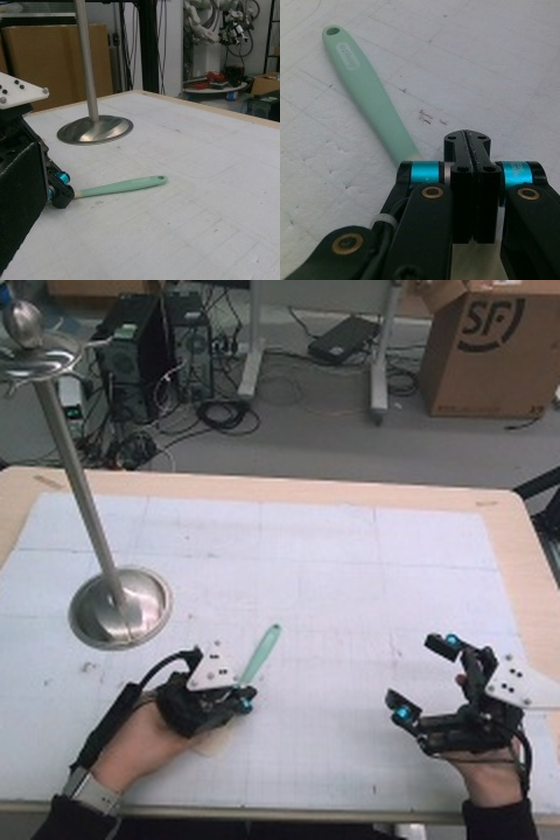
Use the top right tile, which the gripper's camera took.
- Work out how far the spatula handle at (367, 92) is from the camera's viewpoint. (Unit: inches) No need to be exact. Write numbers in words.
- five inches
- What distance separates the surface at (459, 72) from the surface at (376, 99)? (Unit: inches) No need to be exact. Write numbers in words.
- two inches
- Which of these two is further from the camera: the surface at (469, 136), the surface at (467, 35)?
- the surface at (467, 35)
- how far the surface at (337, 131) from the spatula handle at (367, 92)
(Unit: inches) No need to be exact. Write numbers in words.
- one inch
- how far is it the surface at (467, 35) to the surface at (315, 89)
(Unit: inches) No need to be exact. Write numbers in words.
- four inches
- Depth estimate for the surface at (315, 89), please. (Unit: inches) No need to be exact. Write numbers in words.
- six inches
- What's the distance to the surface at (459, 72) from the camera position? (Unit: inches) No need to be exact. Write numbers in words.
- six inches
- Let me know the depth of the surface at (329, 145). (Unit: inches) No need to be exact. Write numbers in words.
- five inches
